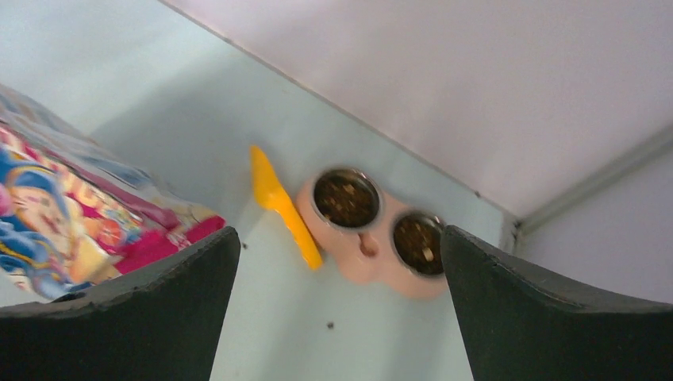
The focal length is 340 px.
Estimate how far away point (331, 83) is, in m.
0.753
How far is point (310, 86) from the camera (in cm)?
78.1
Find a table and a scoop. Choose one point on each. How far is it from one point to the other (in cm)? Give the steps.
Table: at (330, 325), depth ≈ 50.3 cm
Scoop: at (282, 208), depth ≈ 54.4 cm
Gap across the image ≈ 18.7 cm
Depth gap = 54.4 − 50.3 = 4.1 cm
Total distance = √(gap across the image² + depth gap²) = √(18.7² + 4.1²) = 19.1 cm
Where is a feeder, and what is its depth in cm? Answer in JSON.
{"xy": [365, 262], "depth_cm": 52.4}
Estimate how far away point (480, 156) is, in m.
0.716
